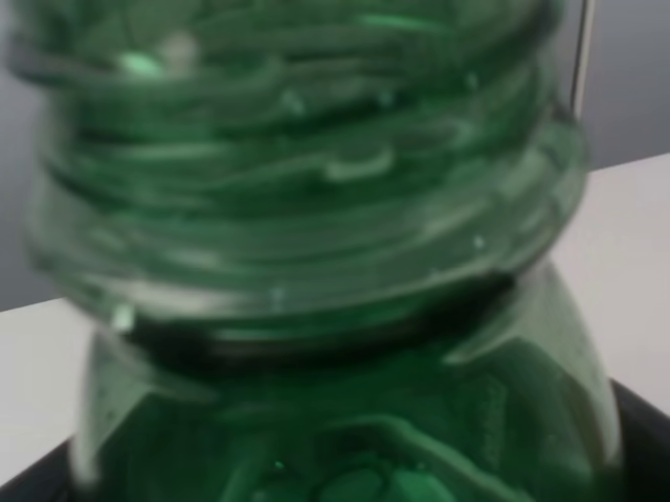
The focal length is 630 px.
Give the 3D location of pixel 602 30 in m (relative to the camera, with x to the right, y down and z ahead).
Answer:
(0.204, -0.165, 0.489)

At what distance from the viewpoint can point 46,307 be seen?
0.348 m

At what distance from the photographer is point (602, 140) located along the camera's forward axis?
21.61 inches

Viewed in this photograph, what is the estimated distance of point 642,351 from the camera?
0.281 meters

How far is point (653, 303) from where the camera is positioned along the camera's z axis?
0.304m

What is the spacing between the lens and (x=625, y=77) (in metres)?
0.515

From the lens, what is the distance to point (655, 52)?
0.507 m

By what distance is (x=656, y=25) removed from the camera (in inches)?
19.43

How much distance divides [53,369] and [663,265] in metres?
0.306

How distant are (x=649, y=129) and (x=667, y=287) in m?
0.287

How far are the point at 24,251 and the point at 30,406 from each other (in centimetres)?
22.4

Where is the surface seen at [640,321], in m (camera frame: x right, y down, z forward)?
(0.141, 0.034, 0.296)

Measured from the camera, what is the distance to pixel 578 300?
1.021 ft

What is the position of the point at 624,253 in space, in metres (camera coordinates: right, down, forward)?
(0.152, 0.003, 0.336)

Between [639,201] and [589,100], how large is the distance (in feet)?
0.590

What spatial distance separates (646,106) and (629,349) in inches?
12.88

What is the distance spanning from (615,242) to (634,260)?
1.8cm

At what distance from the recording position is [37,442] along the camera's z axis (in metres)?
0.274
